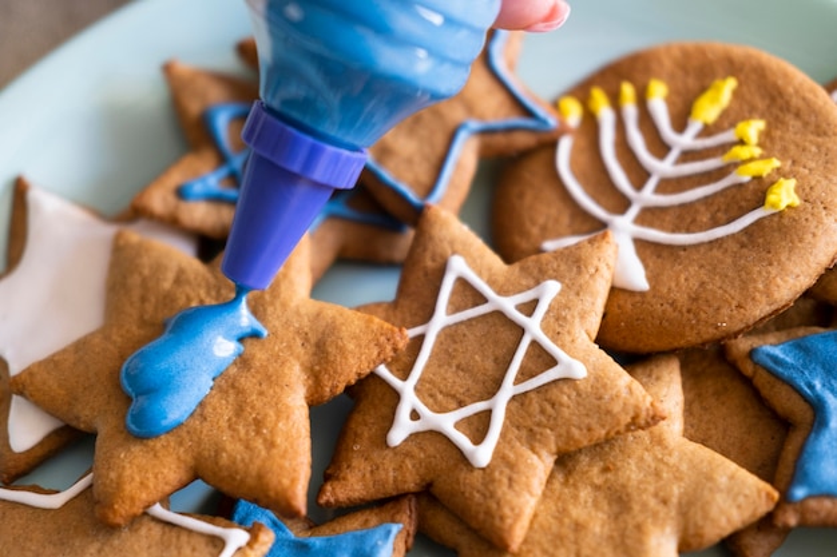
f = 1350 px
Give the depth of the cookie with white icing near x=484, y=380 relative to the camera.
28.9 centimeters
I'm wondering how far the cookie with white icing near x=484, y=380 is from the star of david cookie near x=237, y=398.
5.3 centimeters
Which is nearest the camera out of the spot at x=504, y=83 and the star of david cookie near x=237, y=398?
The star of david cookie near x=237, y=398
